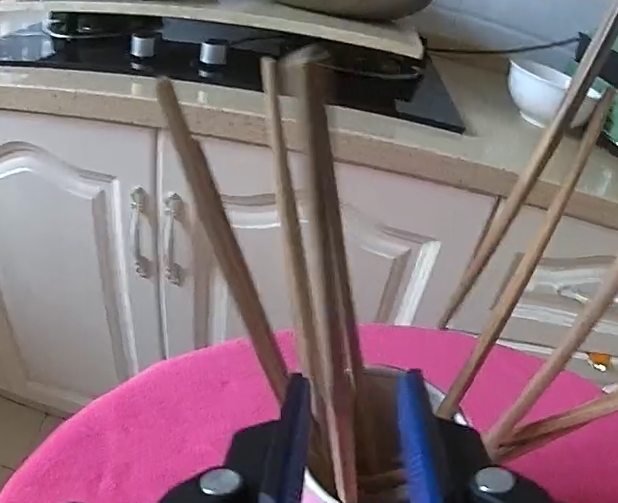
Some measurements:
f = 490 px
Give the pixel coordinates of a hob. -> <203, 49>
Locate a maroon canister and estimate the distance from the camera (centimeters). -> I can't answer that: there isn't a maroon canister in the photo.
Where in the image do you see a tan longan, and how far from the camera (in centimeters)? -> I can't find the tan longan in this picture.
camera to the spot at <235, 182> distance pls
Measure in centimeters. -> The spot at <235, 182> appears at a camera distance of 56.6cm.
